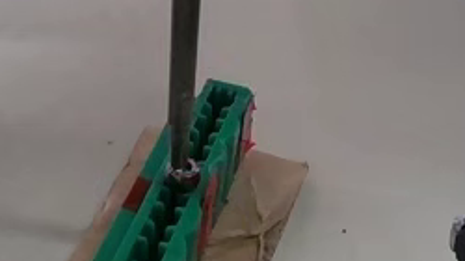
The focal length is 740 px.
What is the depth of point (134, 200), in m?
0.10
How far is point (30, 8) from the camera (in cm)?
15.9
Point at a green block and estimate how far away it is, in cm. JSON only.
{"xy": [146, 260], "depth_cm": 10.1}
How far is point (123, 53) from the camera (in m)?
0.15
